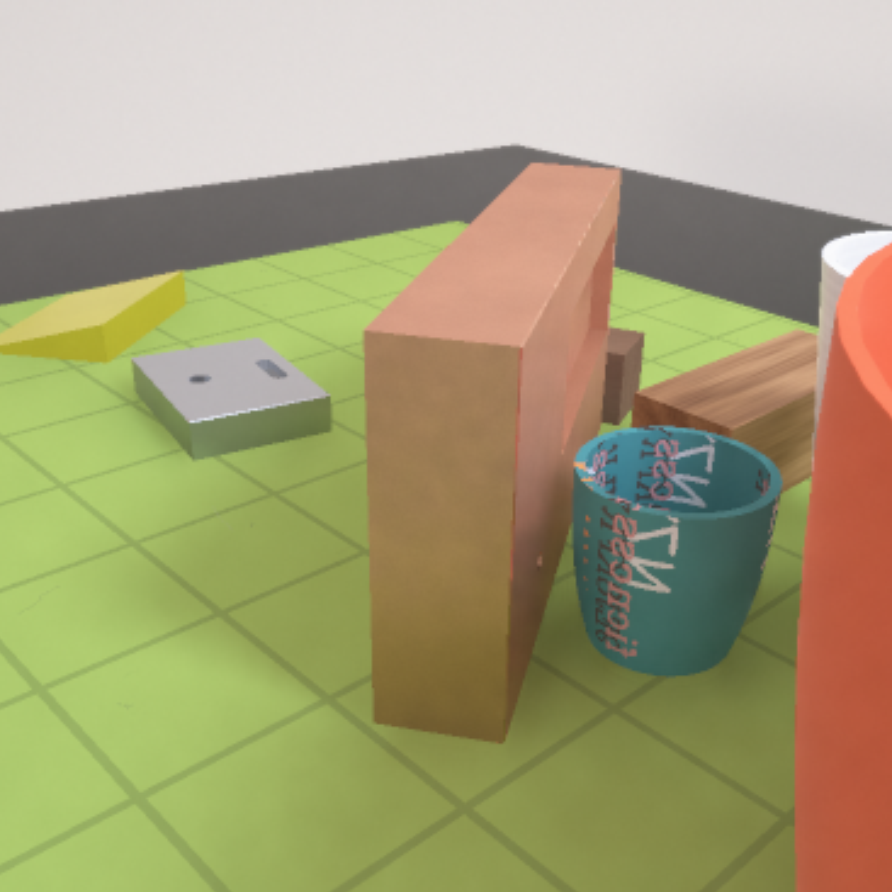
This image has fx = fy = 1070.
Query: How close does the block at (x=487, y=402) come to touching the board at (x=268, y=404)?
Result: Around 69 mm.
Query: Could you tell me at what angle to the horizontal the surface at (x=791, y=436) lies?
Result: Around 90 degrees.
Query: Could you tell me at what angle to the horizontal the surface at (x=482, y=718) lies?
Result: Around 90 degrees.
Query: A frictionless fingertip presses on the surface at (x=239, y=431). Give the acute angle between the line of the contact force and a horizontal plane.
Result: Around 0 degrees.
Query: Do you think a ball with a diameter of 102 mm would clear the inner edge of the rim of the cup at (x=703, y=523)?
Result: No.
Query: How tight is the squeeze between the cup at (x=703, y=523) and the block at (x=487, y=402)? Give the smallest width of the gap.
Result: Around 6 mm.
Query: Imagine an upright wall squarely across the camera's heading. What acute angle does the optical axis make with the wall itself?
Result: Around 65 degrees.
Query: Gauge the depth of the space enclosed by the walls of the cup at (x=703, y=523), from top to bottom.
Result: Around 48 mm.
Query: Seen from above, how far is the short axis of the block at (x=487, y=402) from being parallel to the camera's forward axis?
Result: Around 76 degrees.
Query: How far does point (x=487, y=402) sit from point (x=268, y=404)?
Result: Around 201 mm.
